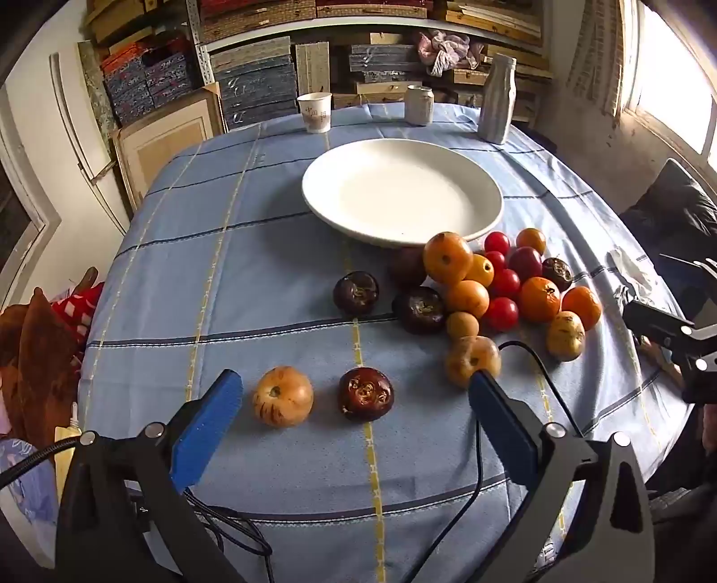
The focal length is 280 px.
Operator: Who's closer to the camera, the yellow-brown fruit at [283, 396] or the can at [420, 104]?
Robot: the yellow-brown fruit
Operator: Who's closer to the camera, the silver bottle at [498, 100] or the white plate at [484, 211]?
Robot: the white plate
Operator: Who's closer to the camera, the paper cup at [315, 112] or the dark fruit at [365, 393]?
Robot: the dark fruit
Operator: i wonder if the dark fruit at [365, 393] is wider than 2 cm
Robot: yes
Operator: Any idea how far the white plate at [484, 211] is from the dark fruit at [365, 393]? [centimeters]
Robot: 26.0 cm
